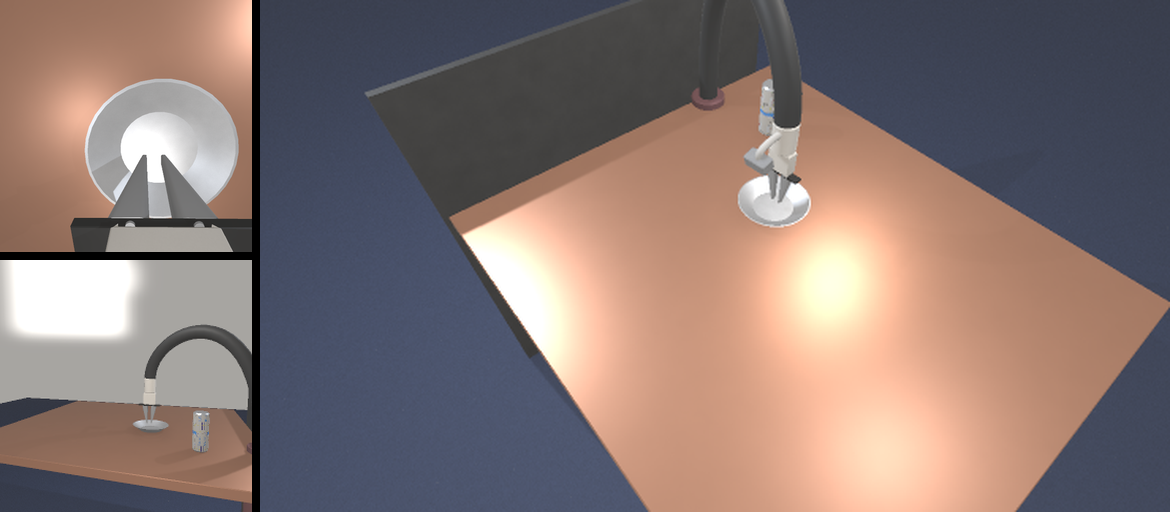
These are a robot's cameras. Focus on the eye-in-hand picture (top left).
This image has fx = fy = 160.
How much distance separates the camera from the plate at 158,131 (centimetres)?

approx. 18.0 cm

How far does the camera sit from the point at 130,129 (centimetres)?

approx. 18.4 cm

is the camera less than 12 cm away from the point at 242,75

no

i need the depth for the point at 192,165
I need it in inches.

approx. 7.4 in

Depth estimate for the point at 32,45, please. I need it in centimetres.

approx. 17.5 cm

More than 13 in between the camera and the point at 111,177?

no

